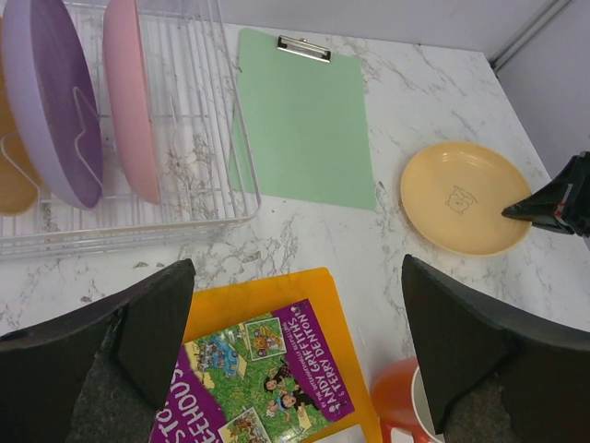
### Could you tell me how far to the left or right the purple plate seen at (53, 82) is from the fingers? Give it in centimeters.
left by 22.7 centimeters

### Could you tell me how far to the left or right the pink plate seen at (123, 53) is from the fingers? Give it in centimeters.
left by 13.0 centimeters

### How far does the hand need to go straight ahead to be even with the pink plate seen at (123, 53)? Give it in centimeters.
18.8 centimeters

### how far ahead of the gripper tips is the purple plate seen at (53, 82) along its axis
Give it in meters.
0.231 meters

